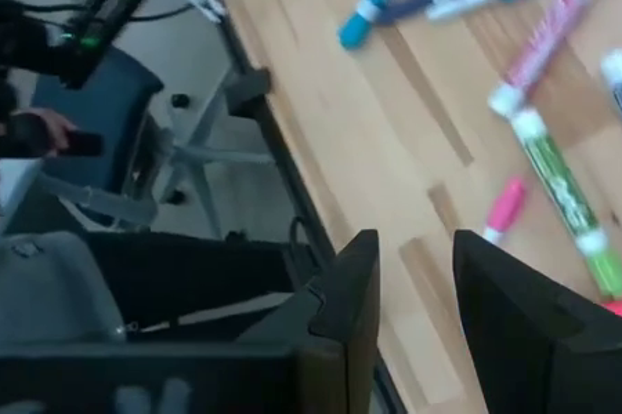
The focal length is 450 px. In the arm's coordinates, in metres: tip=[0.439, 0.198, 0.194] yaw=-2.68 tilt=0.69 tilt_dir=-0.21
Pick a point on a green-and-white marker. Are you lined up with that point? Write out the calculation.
Green-and-white marker: pixel (566, 202)
Going straight down, the gripper lands at: (562, 212)
Gap right in the picture ≈ 0.002 m
Gap up in the picture ≈ 0.006 m
Picture right, in the arm's axes = (cos(yaw), sin(yaw)) = (cos(-2.68), sin(-2.68)) = (-0.895, -0.445)
Picture up, in the arm's axes = (-sin(yaw), cos(yaw)) = (0.445, -0.895)
Move = gap right × picture right + gap up × picture up = 0.002 × (-0.895, -0.445) + 0.006 × (0.445, -0.895) = (0.001, -0.006) m
Goal = tip + move = (0.439, 0.198) + (0.001, -0.006) = (0.440, 0.192) m
Distance to move = √(0.001² + (-0.006)²) = 0.006 m
Lined up (within 0.02 m)? 0.006 < 0.02, so yes
